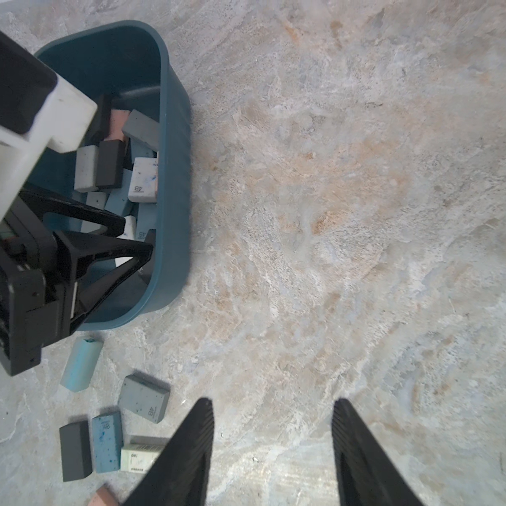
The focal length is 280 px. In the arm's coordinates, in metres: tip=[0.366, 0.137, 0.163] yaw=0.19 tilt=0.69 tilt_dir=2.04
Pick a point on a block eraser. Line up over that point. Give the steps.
Block eraser: at (75, 441)
Going straight down, the gripper lands at: (315, 354)
Gap right in the picture ~ -0.224 m
Gap up in the picture ~ -0.082 m
Picture right, in the arm's axes = (cos(yaw), sin(yaw)) = (cos(0.19), sin(0.19)) = (0.982, 0.189)
Picture up, in the arm's axes = (-sin(yaw), cos(yaw)) = (-0.189, 0.982)
Move = gap right * picture right + gap up * picture up = -0.224 * (0.982, 0.189) + (-0.082) * (-0.189, 0.982) = (-0.204, -0.123) m
Goal = tip + move = (0.366, 0.137) + (-0.204, -0.123) = (0.162, 0.014) m
Length of the move = sqrt((-0.204)**2 + (-0.123)**2) = 0.238 m
Already lined up (within 0.02 m)? 0.238 >= 0.02, so no
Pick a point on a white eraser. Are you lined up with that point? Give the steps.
White eraser: at (142, 192)
Going straight down, the gripper lands at: (315, 354)
Gap right in the picture ~ -0.155 m
Gap up in the picture ~ 0.133 m
Picture right, in the arm's axes = (cos(yaw), sin(yaw)) = (cos(0.19), sin(0.19)) = (0.982, 0.189)
Picture up, in the arm's axes = (-sin(yaw), cos(yaw)) = (-0.189, 0.982)
Move = gap right * picture right + gap up * picture up = -0.155 * (0.982, 0.189) + 0.133 * (-0.189, 0.982) = (-0.177, 0.101) m
Goal = tip + move = (0.366, 0.137) + (-0.177, 0.101) = (0.189, 0.238) m
Length of the move = sqrt((-0.177)**2 + 0.101**2) = 0.204 m
Lined up (within 0.02 m)? 0.204 >= 0.02, so no
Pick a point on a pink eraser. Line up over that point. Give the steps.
Pink eraser: at (120, 114)
Going straight down, the gripper lands at: (315, 354)
Gap right in the picture ~ -0.197 m
Gap up in the picture ~ 0.219 m
Picture right, in the arm's axes = (cos(yaw), sin(yaw)) = (cos(0.19), sin(0.19)) = (0.982, 0.189)
Picture up, in the arm's axes = (-sin(yaw), cos(yaw)) = (-0.189, 0.982)
Move = gap right * picture right + gap up * picture up = -0.197 * (0.982, 0.189) + 0.219 * (-0.189, 0.982) = (-0.235, 0.178) m
Goal = tip + move = (0.366, 0.137) + (-0.235, 0.178) = (0.131, 0.315) m
Length of the move = sqrt((-0.235)**2 + 0.178**2) = 0.295 m
Already lined up (within 0.02 m)? 0.295 >= 0.02, so no
